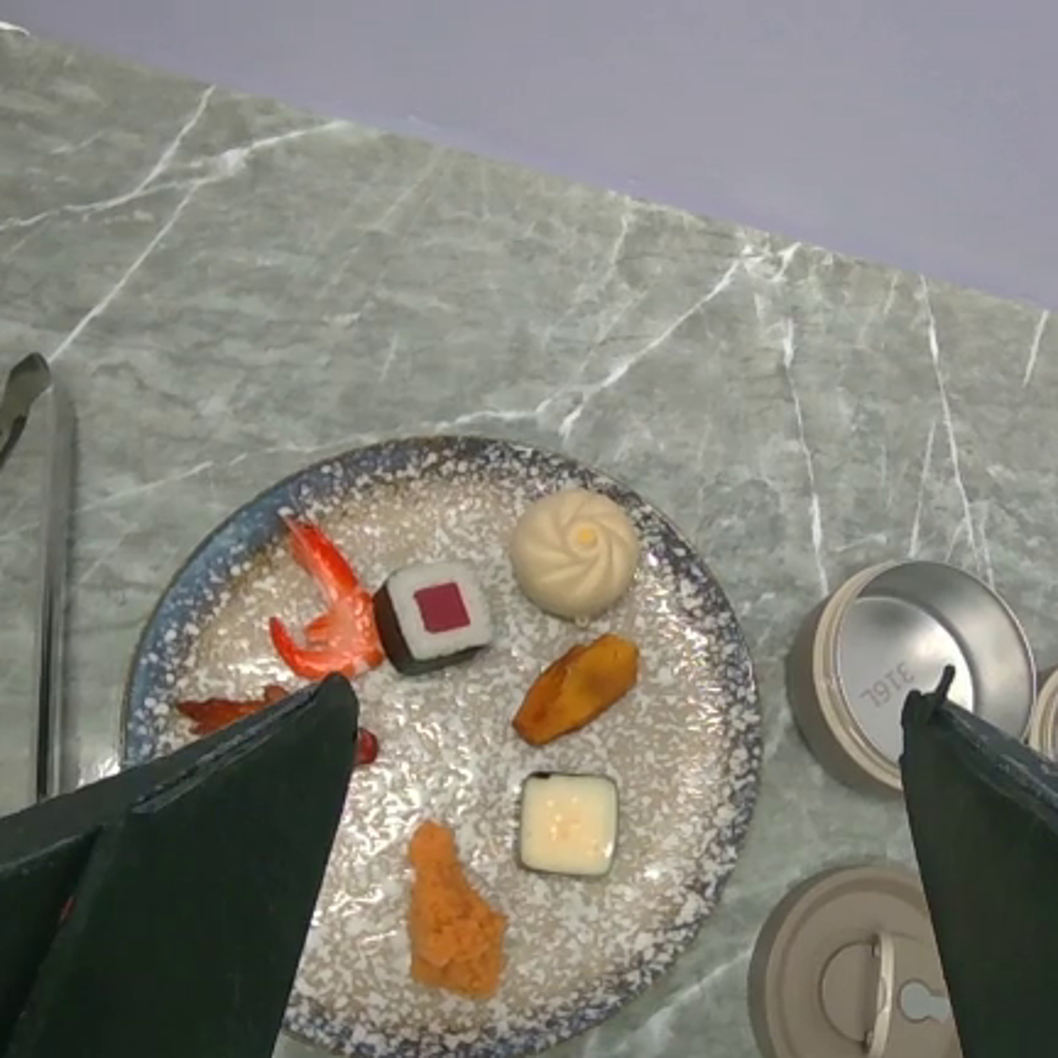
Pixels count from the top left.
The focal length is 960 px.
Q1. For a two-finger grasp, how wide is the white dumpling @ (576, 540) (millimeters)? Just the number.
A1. 56

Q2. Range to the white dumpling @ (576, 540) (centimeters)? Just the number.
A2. 43.0

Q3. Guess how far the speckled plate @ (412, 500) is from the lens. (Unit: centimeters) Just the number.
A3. 44.8

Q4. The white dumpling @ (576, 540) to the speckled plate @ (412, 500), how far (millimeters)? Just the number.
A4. 83

